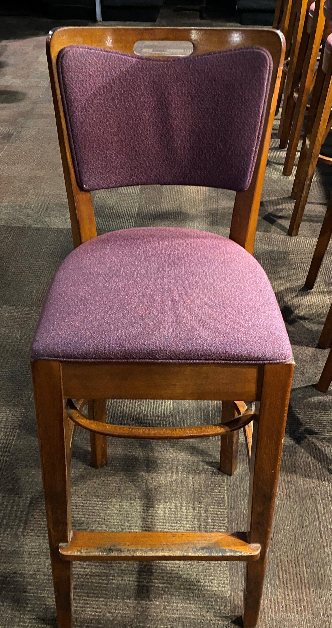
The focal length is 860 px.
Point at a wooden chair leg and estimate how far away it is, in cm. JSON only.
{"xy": [302, 101], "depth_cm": 308.5}
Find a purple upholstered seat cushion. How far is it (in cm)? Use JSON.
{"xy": [161, 302], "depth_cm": 149.7}
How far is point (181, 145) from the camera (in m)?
1.708
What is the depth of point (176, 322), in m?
1.458
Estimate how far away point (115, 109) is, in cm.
166.2
